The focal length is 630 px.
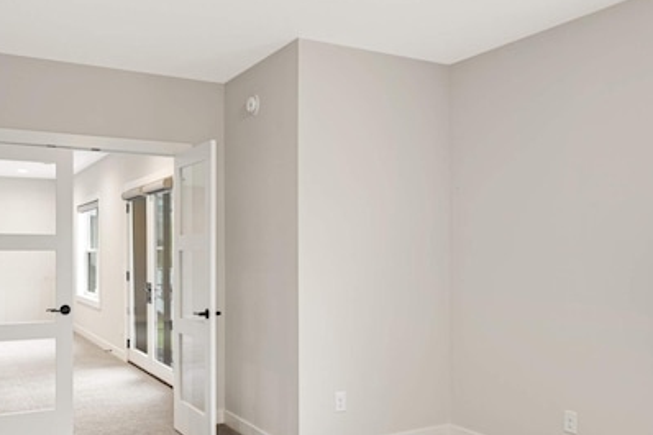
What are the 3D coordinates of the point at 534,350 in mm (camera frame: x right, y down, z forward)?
(1240, 800, 3841)

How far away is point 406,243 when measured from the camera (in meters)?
4.29

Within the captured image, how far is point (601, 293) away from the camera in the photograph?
3468 millimetres

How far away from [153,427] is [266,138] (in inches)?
90.1

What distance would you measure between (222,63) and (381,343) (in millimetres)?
2183

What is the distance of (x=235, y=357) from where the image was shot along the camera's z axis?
4.61 m

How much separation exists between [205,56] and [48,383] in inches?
96.2

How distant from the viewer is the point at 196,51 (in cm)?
412

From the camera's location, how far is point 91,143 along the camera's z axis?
4329 mm

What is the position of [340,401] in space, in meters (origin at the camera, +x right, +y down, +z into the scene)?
(0.09, 1.16, 3.95)

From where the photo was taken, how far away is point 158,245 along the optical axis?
6709 millimetres

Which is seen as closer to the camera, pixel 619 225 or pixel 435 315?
pixel 619 225

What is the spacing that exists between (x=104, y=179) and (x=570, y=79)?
242 inches

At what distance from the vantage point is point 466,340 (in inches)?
171

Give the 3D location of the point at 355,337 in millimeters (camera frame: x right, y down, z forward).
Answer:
(181, 767, 4037)

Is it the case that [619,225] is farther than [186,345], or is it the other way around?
[186,345]

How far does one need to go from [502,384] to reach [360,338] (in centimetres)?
94

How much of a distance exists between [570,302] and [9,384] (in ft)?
11.6

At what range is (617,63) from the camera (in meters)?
3.44

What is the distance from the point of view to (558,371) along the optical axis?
3.68m
